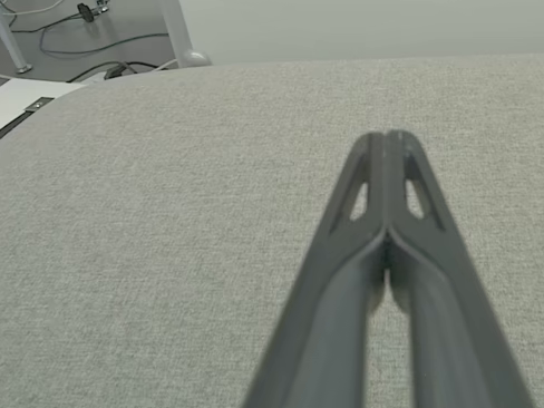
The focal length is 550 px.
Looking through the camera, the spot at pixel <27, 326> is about 12.2 inches away.
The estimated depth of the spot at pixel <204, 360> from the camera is 10.6 inches.
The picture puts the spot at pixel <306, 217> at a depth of 12.5 inches.
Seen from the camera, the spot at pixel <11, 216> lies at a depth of 15.1 inches.
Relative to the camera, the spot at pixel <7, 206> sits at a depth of 15.5 inches.
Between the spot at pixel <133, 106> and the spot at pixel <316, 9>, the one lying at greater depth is the spot at pixel <316, 9>.
